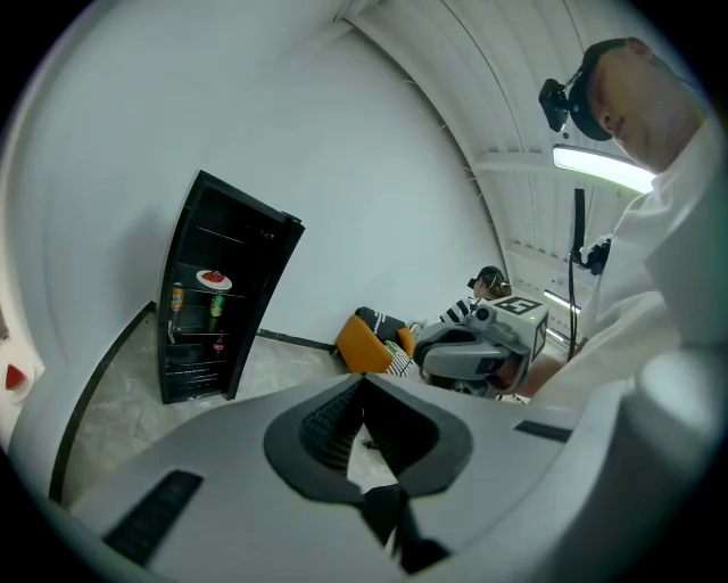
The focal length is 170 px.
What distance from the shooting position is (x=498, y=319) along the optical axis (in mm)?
191

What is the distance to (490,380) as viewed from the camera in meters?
0.16

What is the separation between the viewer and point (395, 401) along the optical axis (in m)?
0.08

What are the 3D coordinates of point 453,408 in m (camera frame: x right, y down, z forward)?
(0.040, 0.052, 0.062)

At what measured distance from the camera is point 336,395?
0.08 m

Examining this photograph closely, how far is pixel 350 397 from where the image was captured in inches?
3.64

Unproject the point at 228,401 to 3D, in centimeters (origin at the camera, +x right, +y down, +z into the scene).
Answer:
(-80.2, 65.3, 75.6)

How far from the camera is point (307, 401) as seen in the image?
7.2cm

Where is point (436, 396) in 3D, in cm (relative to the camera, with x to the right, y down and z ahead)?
(3.6, 5.3, 7.4)

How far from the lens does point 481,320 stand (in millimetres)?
201

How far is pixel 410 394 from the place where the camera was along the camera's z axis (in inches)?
3.10

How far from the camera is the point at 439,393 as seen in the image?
0.252 feet

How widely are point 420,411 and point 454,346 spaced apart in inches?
4.69

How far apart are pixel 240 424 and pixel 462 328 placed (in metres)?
0.24
